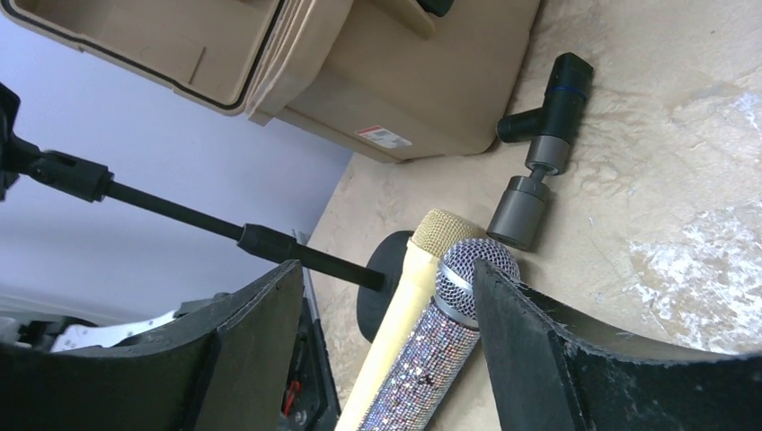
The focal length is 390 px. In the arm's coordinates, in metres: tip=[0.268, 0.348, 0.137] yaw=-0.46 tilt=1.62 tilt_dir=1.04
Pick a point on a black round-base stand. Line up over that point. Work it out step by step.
Black round-base stand: pixel (387, 258)
Spot straight below the gripper: (576, 374)
Offset right in the image ~ -0.125 m
Offset up in the image ~ 0.160 m
Image right, in the arm's axes = (cos(yaw), sin(yaw)) = (cos(-0.46), sin(-0.46)) = (0.896, -0.444)
Image up, in the arm's axes = (-sin(yaw), cos(yaw)) = (0.444, 0.896)
Move = offset right * image right + offset up * image up = -0.125 * (0.896, -0.444) + 0.160 * (0.444, 0.896) = (-0.041, 0.199) m
Target = tip + move = (0.268, 0.348) + (-0.041, 0.199) = (0.227, 0.547) m
Length of the move = sqrt((-0.041)**2 + 0.199**2) = 0.203 m
Lined up already (within 0.02 m)? 0.203 >= 0.02, so no
